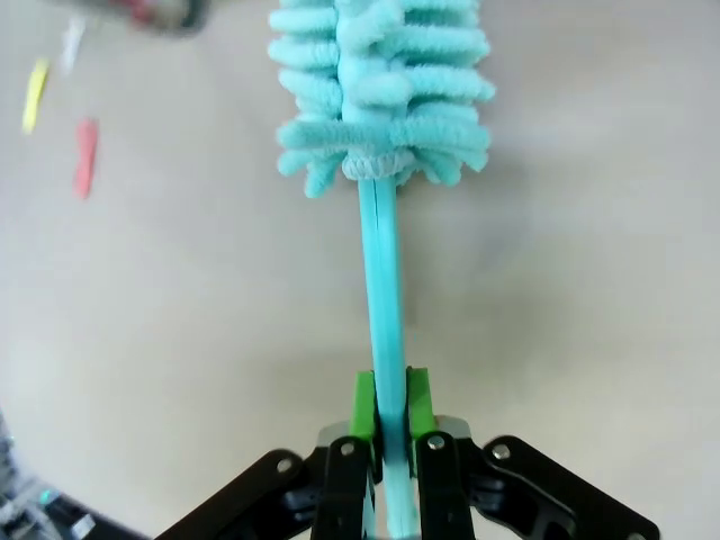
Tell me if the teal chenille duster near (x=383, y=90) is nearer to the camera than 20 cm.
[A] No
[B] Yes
[B]
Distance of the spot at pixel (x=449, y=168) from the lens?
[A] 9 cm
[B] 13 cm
[B]
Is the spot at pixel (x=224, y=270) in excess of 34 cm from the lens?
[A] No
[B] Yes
[A]
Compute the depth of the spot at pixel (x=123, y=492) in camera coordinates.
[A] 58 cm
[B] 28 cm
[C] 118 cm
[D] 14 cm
[B]
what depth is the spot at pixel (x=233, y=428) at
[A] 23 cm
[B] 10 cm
[A]
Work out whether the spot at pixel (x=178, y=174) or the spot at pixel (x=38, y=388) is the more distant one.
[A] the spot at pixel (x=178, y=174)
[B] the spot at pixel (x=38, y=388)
[B]
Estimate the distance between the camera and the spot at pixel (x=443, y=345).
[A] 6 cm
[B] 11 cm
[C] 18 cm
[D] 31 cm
[C]
